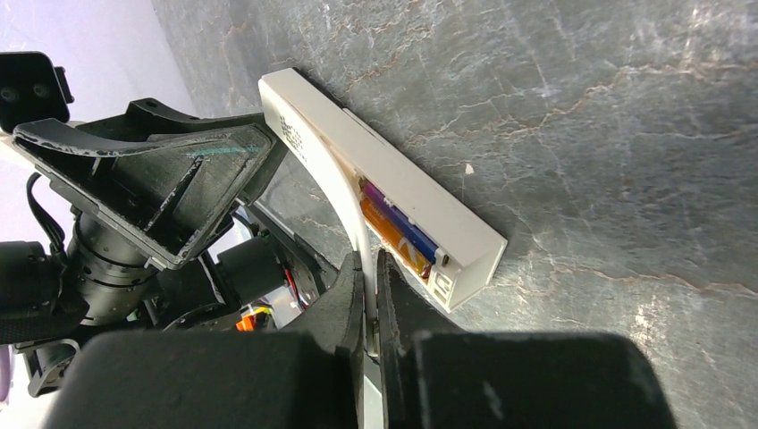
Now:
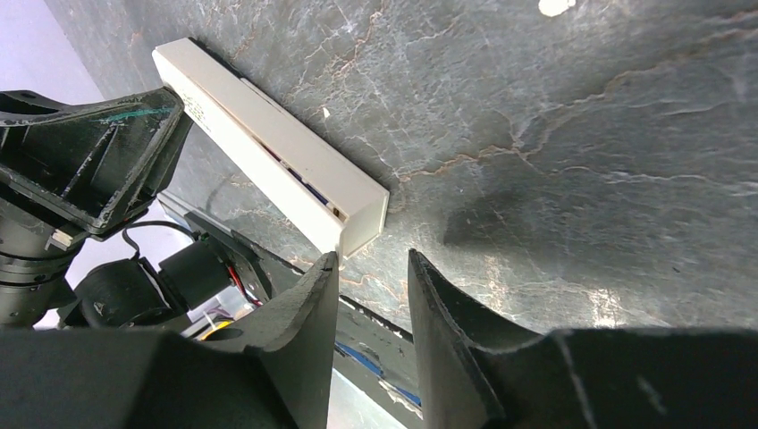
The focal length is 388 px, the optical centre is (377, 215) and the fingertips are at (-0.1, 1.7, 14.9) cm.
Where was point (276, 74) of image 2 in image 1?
[410, 111]
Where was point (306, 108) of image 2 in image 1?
[440, 156]
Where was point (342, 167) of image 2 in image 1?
[471, 224]
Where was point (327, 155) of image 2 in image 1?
[452, 207]
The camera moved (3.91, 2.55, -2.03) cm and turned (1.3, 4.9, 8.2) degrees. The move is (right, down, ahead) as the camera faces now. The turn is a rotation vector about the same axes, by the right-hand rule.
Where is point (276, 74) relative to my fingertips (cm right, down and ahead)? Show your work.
In image 1: (410, 111)
Lens distortion: small
With the camera's turn undone = (410, 111) rotated by (-1.3, -4.9, -8.2) degrees = (362, 119)
Shift in x = 362 - 276 = 86 px
Pixels from centre = 362 - 377 = -15 px
Depth = (focal length * move right - pixels from centre * move ahead) / shift = (388 * 3.91 - (-15) * (-2.03)) / 86 = (1517.08 - 30.45) / 86 = 1486.63 / 86 = 17.3 cm
Right of the camera = (x - centre x) * depth / focal length = (276 - 377) * 17.3 / 388 = -4.5 cm
Down from the camera = (y - centre y) * depth / focal length = (74 - 215) * 17.3 / 388 = -6.3 cm
From the fingertips = (right, down, depth) - fingertips = (-4.5, -6.3, 17.3) - (-0.1, 1.7, 14.9) = (-4.4, -8.0, 2.4) cm
Between the fingers? no
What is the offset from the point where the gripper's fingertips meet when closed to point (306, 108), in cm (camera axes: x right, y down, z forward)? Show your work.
In image 1: (440, 156)
Lens distortion: small
With the camera's turn undone = (440, 156) rotated by (-1.3, -4.9, -8.2) degrees = (398, 160)
Shift in x = 398 - 306 = 92 px
Pixels from centre = 398 - 377 = 21 px
Depth = (focal length * move right - pixels from centre * move ahead) / shift = (388 * 3.91 - 21 * (-2.03)) / 92 = (1517.08 - (-42.63)) / 92 = 1559.71 / 92 = 17.0 cm
Right of the camera = (x - centre x) * depth / focal length = (306 - 377) * 17.0 / 388 = -3.1 cm
Down from the camera = (y - centre y) * depth / focal length = (108 - 215) * 17.0 / 388 = -4.7 cm
From the fingertips = (right, down, depth) - fingertips = (-3.1, -4.7, 17.0) - (-0.1, 1.7, 14.9) = (-3.0, -6.4, 2.1) cm
Between the fingers? no
